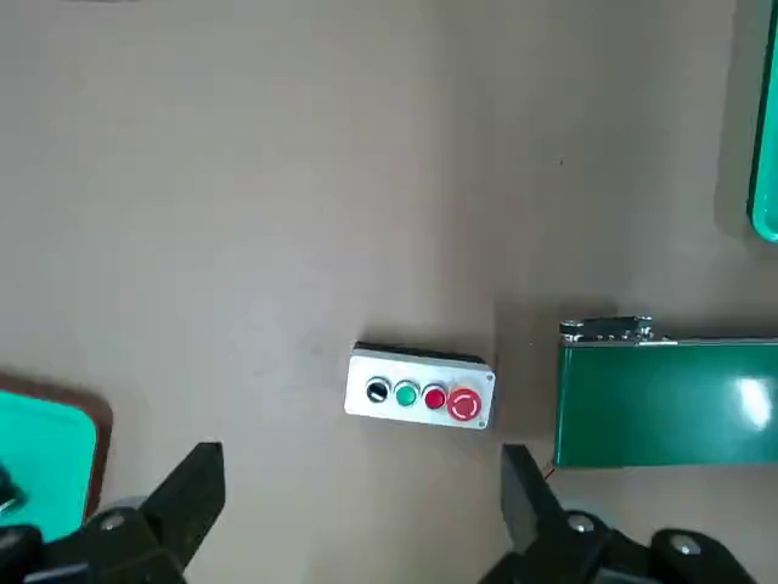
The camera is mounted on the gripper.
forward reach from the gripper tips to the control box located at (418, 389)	37.8 centimetres.
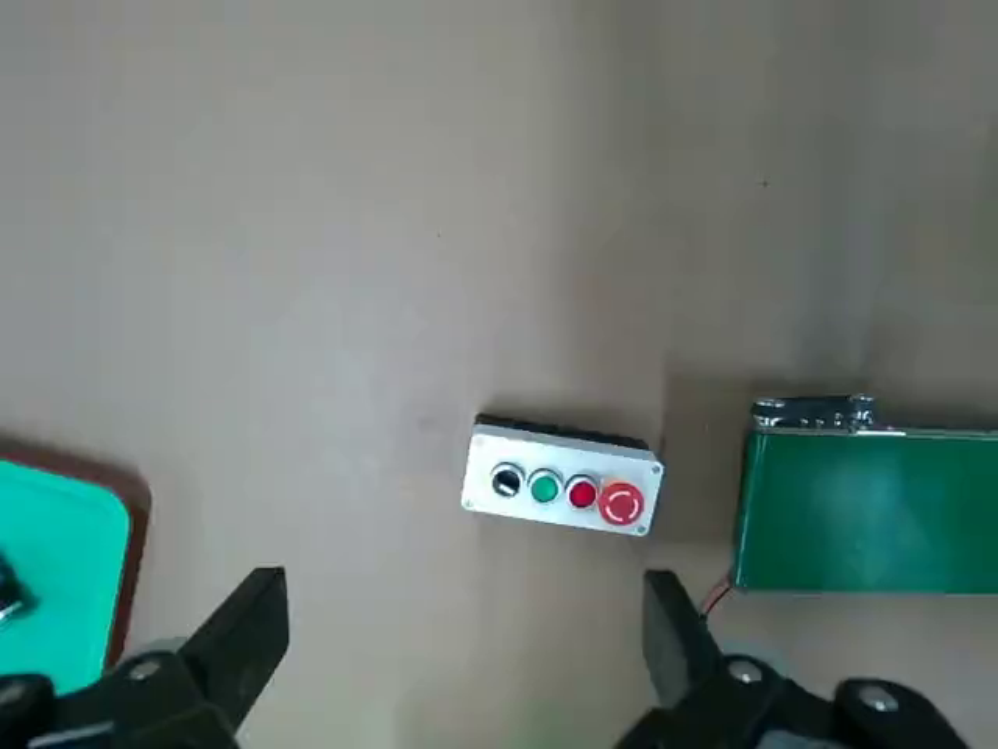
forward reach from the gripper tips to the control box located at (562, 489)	36.1 centimetres.
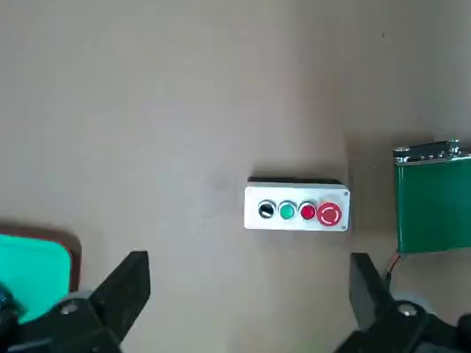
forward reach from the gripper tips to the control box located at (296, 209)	38.2 centimetres.
